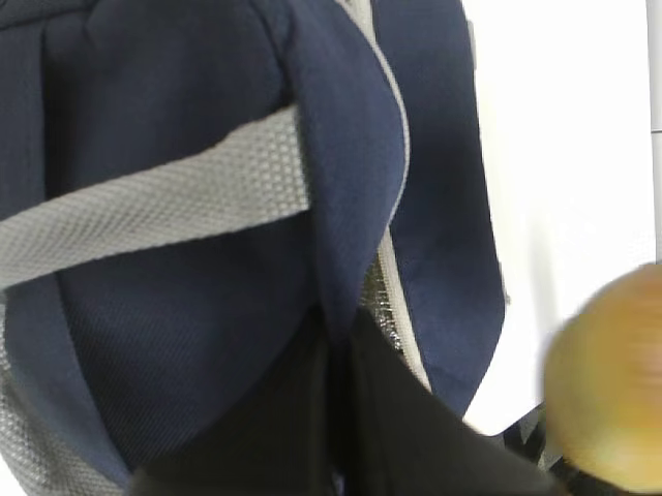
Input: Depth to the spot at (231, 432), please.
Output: The spot at (231, 432) is at a depth of 6.7 centimetres.
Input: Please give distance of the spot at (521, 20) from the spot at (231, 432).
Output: Measured point to point, the spot at (521, 20) and the spot at (231, 432) are 49.1 centimetres apart.
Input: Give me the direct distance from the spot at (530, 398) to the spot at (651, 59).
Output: Straight-line distance, the spot at (530, 398) to the spot at (651, 59): 43.9 centimetres.
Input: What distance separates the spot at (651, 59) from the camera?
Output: In camera coordinates, the spot at (651, 59) has a depth of 63.1 centimetres.
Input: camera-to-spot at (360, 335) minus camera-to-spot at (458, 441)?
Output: The depth gap between the spot at (458, 441) and the farther spot at (360, 335) is 3.5 centimetres.
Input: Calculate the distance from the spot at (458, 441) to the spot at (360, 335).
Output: Going straight from the spot at (458, 441) to the spot at (360, 335) covers 3.7 centimetres.
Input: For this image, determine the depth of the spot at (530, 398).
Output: The picture puts the spot at (530, 398) at a depth of 53.3 centimetres.
